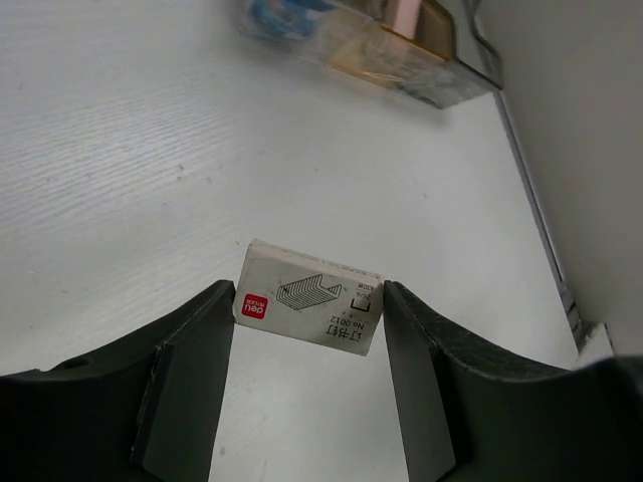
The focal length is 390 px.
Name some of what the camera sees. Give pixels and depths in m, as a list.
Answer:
- small white box (312,297): 0.141 m
- wall (583,151): 0.478 m

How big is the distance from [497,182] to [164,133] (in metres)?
0.362

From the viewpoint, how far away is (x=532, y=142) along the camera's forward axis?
51.6 centimetres

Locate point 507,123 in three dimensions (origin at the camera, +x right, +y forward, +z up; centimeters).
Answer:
(23.9, 50.8, 16.1)

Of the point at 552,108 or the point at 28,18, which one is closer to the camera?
the point at 28,18

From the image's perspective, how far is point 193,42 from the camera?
0.828 ft

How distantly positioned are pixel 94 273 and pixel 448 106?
340mm

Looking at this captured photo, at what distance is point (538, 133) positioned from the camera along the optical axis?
506 millimetres

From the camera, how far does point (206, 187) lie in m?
0.250

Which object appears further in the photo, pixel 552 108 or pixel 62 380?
pixel 552 108

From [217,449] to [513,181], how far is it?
423mm

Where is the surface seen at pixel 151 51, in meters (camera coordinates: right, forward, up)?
(-0.105, 0.237, 0.119)

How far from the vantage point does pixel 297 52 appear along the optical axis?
0.979 feet

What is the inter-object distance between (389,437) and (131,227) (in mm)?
253

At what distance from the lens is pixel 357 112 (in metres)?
0.331

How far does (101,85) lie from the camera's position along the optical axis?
21.9cm

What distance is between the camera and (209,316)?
0.367 feet
